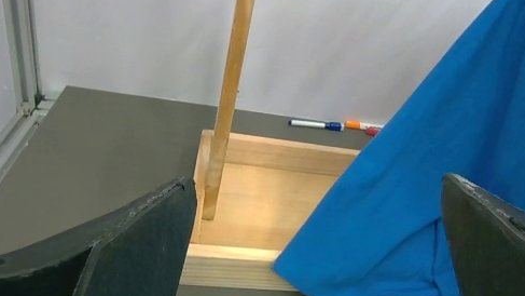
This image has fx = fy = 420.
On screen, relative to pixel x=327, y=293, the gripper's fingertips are higher.
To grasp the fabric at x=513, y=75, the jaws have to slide right.
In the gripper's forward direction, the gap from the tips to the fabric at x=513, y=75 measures 19.4 centimeters.
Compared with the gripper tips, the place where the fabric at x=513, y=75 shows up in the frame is higher.
